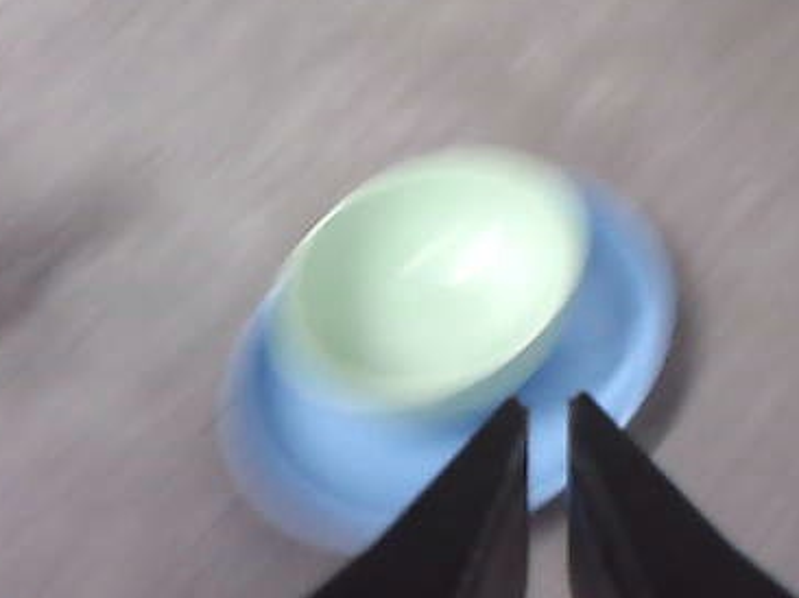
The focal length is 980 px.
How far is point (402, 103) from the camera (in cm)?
62.3
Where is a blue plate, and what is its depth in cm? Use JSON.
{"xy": [330, 470], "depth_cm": 43.5}
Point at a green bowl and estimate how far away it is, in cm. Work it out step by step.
Position in the image: (431, 284)
Edge pixels: (280, 279), (579, 279)
Span in pixels = 579 − 280 = 299 px
Real span ≈ 14.0 cm
Depth = focal length × real span / span in pixels = 980 × 14.0 / 299 = 45.9 cm
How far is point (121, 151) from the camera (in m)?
0.64
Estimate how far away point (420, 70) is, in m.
0.65
